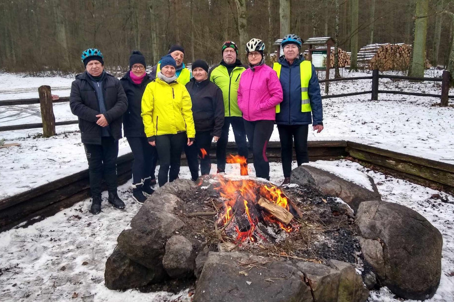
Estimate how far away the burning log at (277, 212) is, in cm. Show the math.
Opposite edges: (260, 197), (290, 220)
True size ≈ 38.3 cm
Size in the image = √((290 - 260)² + (220 - 197)²) = 38 px
Focal length ≈ 330 px
Depth = focal length · true size / size in the image = 330 · 38.3 / 38 = 332.6 cm
